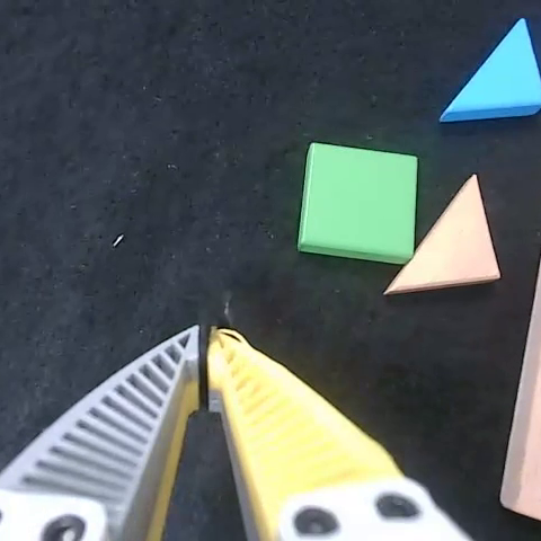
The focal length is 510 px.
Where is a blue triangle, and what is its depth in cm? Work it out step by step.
Position in the image: (500, 82)
Opposite edges: (479, 67), (534, 113)
Apparent size = sqrt((534 - 479)^2 + (113 - 67)^2) = 72 px
True size ≈ 2.4 cm
Distance from the camera = focal length * true size / apparent size = 510 * 2.4 / 72 = 17.0 cm
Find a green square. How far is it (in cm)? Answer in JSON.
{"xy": [357, 202], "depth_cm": 15.9}
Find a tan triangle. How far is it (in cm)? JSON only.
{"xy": [451, 241], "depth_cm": 15.8}
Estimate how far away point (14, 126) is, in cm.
17.7
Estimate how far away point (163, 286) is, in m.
0.163
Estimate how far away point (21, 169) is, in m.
0.174
